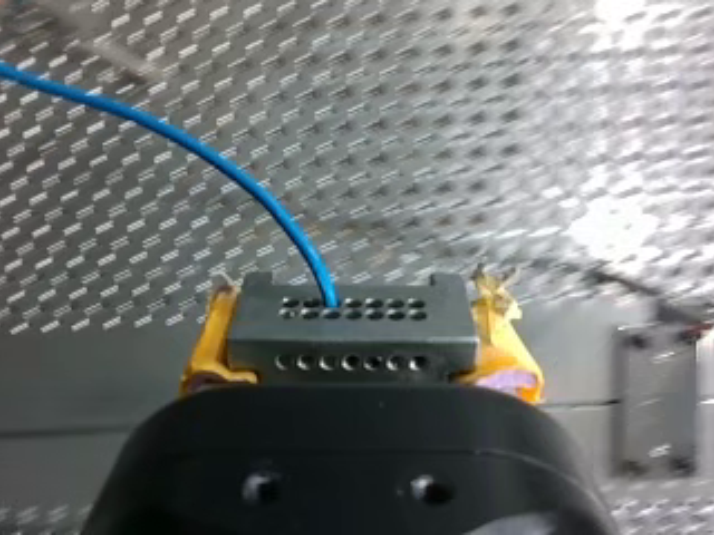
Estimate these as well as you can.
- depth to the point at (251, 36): 16 in
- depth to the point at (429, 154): 16 in
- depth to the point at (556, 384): 17 in
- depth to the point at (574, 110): 16 in
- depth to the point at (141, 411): 17 in
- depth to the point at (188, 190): 16 in
